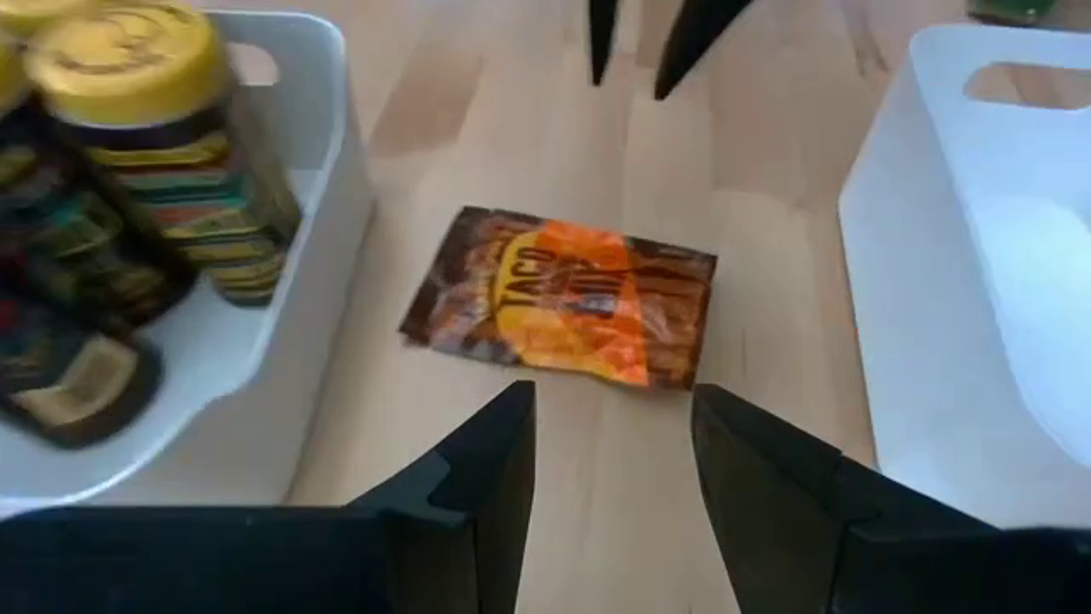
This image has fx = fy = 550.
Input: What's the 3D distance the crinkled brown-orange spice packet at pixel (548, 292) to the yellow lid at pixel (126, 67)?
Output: 15.8 centimetres.
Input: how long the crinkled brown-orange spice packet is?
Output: 12.3 centimetres.
